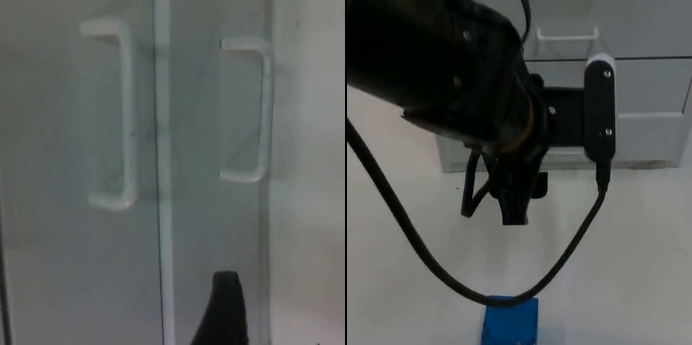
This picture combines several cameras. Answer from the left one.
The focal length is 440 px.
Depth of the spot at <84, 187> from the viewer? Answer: 0.181 m
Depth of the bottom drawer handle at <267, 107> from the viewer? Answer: 0.267 m
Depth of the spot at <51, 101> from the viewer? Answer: 0.168 m
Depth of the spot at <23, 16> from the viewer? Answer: 0.159 m
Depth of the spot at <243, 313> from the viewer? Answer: 0.093 m
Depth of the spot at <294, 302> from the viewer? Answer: 0.278 m
